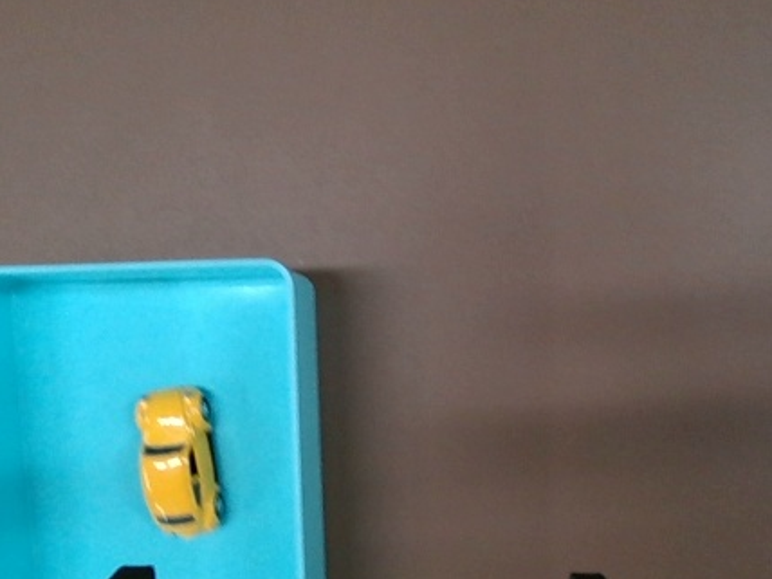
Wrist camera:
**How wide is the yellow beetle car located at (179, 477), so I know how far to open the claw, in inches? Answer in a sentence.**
Width-wise, the yellow beetle car located at (179, 477) comes in at 1.8 inches.

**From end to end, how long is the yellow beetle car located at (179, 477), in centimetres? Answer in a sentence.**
The true length of the yellow beetle car located at (179, 477), not its pixel size, is 10.2 centimetres.

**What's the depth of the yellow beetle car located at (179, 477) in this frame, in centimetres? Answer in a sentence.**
The yellow beetle car located at (179, 477) lies at roughly 46.7 centimetres from the camera.

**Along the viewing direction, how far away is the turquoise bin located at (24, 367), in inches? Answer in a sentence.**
Looking through the camera, the turquoise bin located at (24, 367) is about 19.6 inches away.

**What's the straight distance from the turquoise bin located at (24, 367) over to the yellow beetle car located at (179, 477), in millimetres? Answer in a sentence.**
The distance from the turquoise bin located at (24, 367) to the yellow beetle car located at (179, 477) is 145 millimetres.

